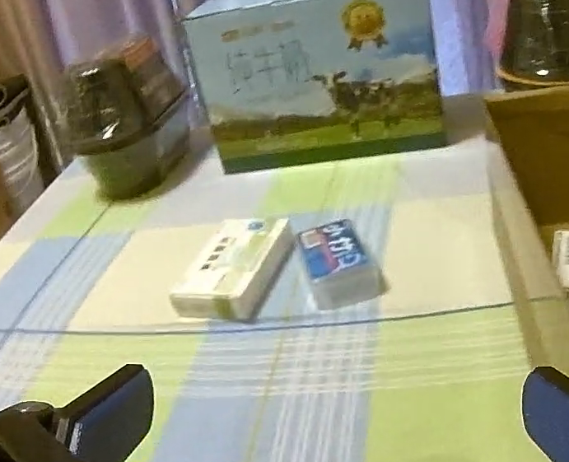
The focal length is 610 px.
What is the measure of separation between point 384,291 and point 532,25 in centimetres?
31.0

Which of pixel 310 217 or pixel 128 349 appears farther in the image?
pixel 310 217

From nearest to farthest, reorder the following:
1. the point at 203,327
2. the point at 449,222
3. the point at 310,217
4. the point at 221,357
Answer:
the point at 221,357, the point at 203,327, the point at 449,222, the point at 310,217

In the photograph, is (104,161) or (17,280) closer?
(17,280)

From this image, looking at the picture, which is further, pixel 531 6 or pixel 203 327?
pixel 531 6

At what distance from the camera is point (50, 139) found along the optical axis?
1783 millimetres

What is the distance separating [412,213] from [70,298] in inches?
13.62

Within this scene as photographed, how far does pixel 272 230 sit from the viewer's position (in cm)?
56.3

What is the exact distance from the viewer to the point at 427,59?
24.73 inches

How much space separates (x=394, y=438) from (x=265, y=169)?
0.43 m

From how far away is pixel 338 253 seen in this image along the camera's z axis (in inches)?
19.47

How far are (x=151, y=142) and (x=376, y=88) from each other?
271 mm

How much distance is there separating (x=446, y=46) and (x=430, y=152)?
0.95m

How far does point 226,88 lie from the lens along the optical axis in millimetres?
685

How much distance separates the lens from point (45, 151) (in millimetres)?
1794

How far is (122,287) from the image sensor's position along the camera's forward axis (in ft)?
1.92

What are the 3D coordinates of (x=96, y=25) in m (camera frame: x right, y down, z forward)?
(-0.543, -0.579, 1.643)

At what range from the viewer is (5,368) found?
512 millimetres

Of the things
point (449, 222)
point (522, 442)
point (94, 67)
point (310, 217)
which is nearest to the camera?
point (522, 442)

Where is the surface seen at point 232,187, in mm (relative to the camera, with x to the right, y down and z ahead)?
(-60, -50, 714)

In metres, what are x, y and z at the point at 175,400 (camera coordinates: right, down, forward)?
(-0.081, 0.124, 0.437)

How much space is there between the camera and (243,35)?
0.65 meters

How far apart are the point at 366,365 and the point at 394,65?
34.9 cm
